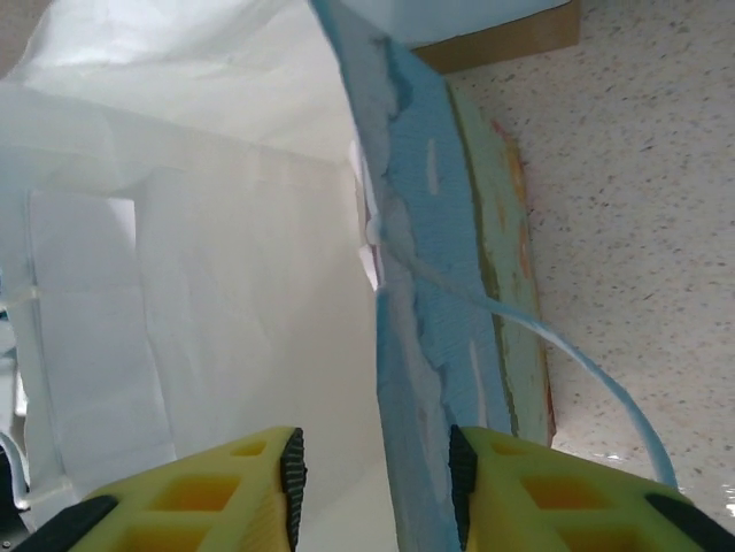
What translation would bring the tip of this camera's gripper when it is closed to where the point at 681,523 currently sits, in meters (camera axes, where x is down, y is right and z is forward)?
(-0.004, 0.038, -0.037)

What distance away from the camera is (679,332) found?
28.0 cm

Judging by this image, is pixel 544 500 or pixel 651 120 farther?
pixel 651 120

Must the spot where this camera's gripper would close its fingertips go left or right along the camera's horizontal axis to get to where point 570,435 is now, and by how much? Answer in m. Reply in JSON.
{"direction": "right", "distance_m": 0.140}

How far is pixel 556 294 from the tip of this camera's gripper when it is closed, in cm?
25.6

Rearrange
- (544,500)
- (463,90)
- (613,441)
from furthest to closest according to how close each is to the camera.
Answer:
1. (463,90)
2. (613,441)
3. (544,500)

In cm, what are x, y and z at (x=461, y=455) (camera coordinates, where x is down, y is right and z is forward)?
(3.3, 1.7, 8.5)

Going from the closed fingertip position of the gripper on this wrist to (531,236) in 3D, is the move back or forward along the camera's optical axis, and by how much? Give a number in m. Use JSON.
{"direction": "forward", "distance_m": 0.224}

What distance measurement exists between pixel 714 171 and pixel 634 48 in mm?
91

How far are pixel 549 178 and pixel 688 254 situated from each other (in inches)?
3.81

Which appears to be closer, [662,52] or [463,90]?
[662,52]

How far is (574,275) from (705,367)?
94mm

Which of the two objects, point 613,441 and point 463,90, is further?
point 463,90

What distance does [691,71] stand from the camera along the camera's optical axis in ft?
0.88

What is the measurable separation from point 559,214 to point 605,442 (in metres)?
0.16

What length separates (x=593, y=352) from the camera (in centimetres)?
30.4

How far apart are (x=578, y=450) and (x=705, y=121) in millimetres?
225

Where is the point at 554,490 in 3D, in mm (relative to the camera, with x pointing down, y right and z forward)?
(33, 29, 71)

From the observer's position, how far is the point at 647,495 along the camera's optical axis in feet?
0.20

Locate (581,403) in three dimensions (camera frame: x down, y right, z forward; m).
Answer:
(0.085, 0.147, 0.309)

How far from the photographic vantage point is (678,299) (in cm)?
27.9

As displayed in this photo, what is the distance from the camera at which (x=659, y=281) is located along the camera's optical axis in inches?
11.13

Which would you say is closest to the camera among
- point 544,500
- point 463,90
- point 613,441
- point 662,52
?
point 544,500

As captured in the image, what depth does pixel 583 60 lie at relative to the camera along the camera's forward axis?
0.29 meters

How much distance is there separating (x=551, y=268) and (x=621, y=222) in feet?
0.17

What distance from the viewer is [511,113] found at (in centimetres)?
31.7

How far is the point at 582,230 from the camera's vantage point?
0.30 metres
